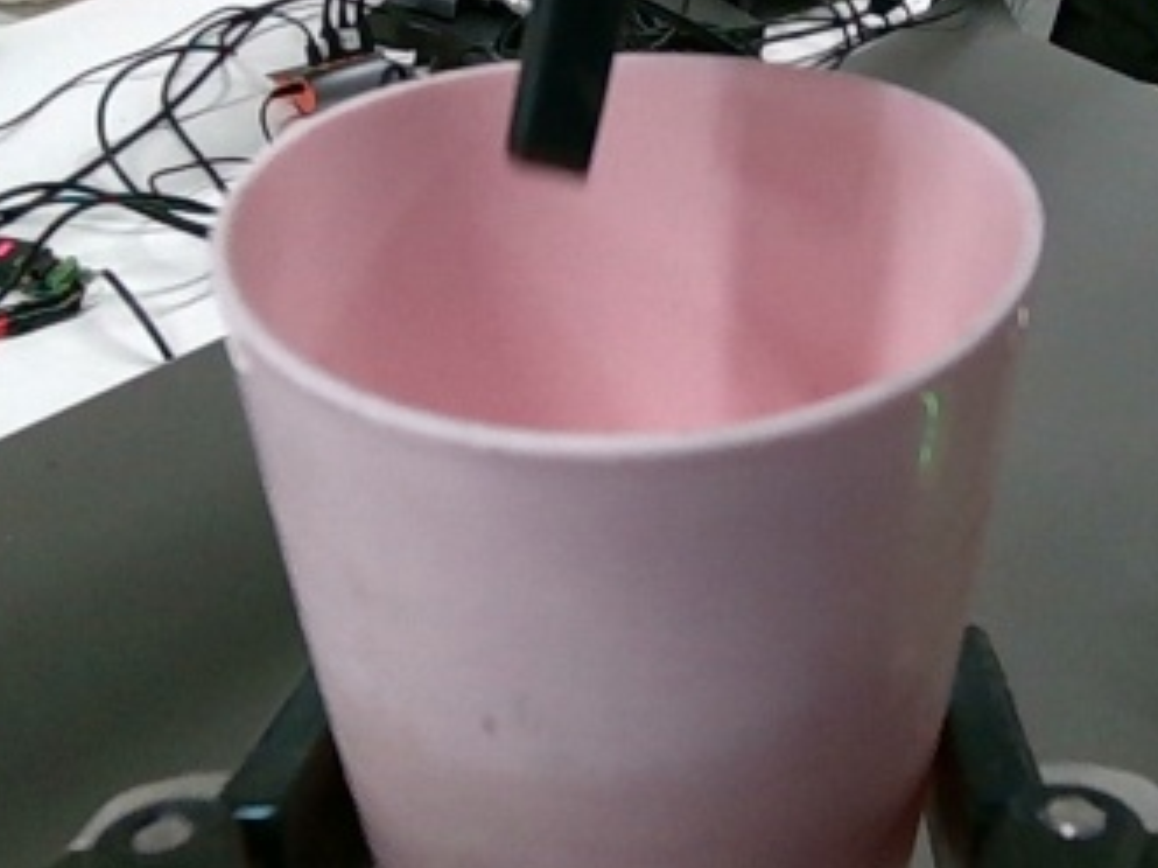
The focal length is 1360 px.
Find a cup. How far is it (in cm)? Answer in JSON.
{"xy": [631, 442], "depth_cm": 8.7}
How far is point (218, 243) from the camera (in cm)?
10.8
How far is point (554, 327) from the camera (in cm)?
15.3
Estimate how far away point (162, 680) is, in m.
0.575
